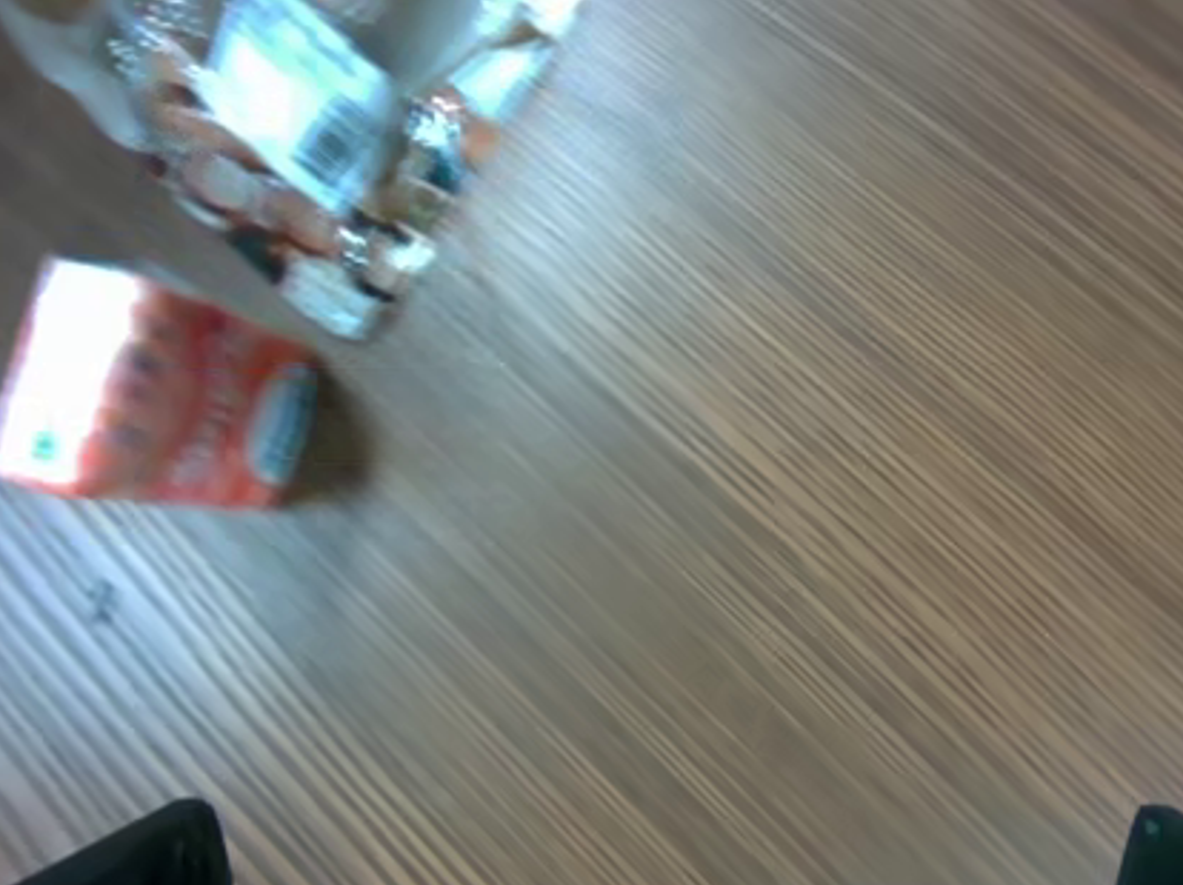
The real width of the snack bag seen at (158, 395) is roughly 4.9 centimeters.
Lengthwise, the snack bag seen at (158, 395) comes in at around 7.3 centimeters.
